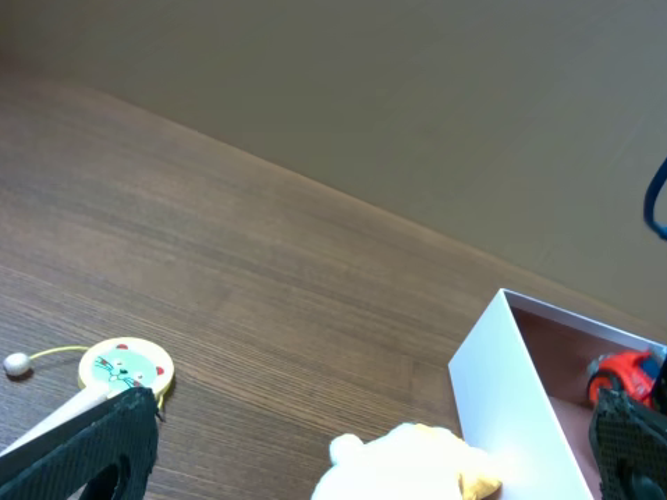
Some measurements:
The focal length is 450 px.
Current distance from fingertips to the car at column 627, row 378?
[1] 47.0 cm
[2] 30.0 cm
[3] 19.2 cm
[2]

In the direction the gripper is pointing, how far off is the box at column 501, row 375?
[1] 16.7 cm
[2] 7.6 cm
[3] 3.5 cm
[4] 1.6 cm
[1]

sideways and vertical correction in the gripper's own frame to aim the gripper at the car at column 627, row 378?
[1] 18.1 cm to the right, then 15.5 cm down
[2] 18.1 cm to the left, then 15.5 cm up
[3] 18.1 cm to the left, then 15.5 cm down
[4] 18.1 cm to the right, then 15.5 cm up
[1]

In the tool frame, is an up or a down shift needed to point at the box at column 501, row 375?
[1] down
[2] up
[1]

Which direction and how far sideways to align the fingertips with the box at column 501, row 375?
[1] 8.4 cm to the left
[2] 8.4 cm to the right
[2]

